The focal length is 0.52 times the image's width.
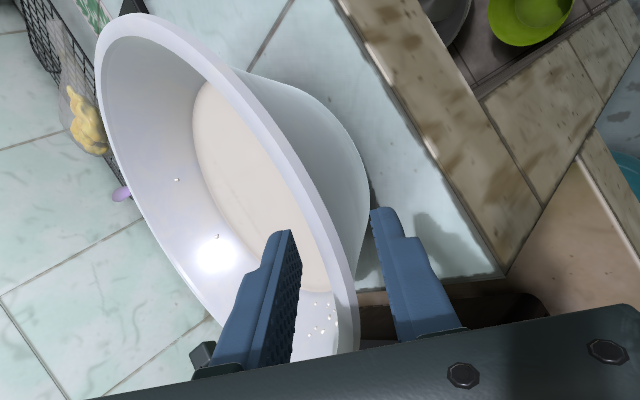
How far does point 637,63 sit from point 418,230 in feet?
2.652

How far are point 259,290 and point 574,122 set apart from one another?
345mm

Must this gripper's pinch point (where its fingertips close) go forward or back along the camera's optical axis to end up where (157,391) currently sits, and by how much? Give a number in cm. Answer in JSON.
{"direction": "back", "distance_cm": 8.5}

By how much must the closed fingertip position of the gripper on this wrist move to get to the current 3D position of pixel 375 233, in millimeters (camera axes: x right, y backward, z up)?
(14, 25, 5)

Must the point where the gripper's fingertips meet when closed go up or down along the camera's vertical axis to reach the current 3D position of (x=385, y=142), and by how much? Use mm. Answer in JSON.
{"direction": "up", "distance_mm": 51}

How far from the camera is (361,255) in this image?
27.0 cm

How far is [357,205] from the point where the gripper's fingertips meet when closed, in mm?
43

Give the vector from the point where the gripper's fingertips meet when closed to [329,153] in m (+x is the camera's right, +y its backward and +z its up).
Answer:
(-0.002, -0.021, 0.040)

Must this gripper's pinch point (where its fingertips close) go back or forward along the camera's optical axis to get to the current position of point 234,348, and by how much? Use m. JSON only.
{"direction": "back", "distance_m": 0.062}

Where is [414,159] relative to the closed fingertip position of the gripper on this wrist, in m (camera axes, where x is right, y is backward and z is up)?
(0.047, -0.044, 0.040)

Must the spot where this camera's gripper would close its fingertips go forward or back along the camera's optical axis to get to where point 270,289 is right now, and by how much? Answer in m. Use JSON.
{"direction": "back", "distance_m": 0.040}

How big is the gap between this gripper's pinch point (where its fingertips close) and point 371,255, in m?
0.117

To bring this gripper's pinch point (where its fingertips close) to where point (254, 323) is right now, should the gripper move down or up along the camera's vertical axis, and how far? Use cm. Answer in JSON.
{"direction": "down", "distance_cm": 1.8}

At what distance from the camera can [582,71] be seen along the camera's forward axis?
14.87 inches

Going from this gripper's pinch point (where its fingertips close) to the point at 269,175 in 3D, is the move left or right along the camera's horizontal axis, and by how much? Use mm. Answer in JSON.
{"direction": "left", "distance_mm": 40}

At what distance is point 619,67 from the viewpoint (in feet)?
1.552

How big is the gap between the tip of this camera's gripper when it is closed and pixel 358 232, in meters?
0.040

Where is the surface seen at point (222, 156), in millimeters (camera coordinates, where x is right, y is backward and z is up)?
(-74, -260, 33)

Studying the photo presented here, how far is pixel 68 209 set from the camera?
1.877 feet

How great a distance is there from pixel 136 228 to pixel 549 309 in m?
0.637
